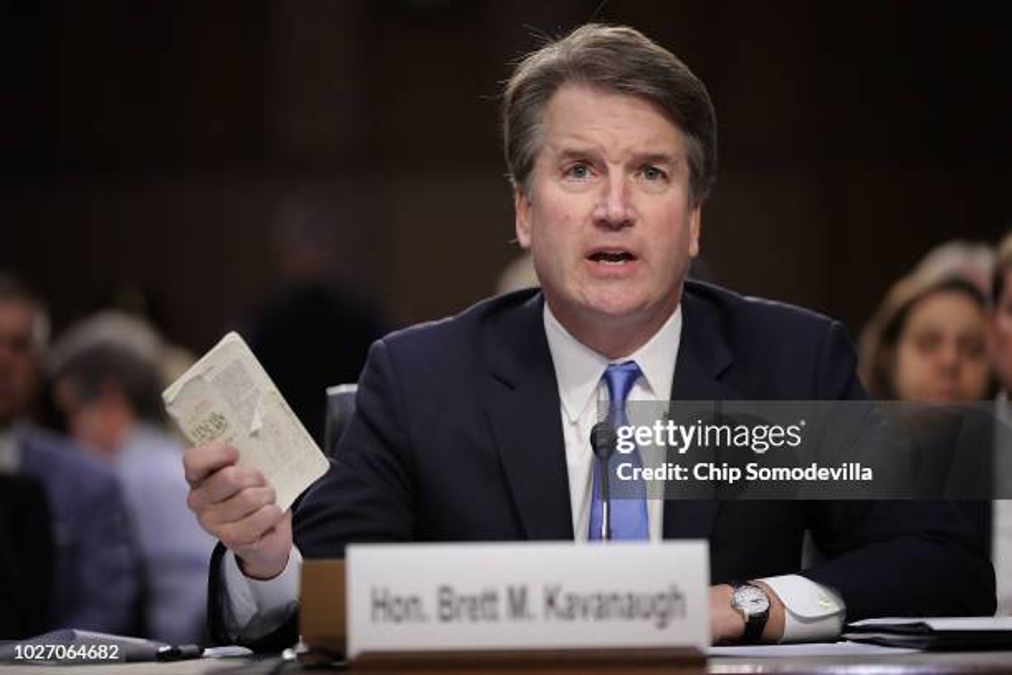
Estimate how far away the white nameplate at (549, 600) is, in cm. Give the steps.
Opposite edges: (344, 602), (708, 598)
Physical span ≈ 36.8 cm
Span in pixels = √((708 − 344)² + (602 − 598)²) = 364 px
Focal length ≈ 2870 px
Distance = focal length × physical span / span in pixels = 2870 × 36.8 / 364 = 290.2 cm
